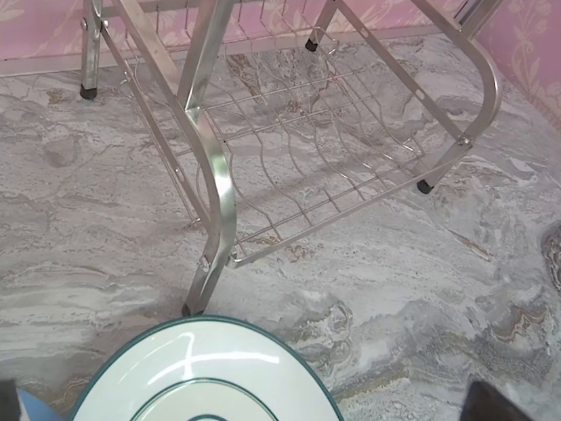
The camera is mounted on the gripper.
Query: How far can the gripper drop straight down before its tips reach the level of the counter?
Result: 25 cm
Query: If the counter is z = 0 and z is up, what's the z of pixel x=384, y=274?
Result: 0 cm
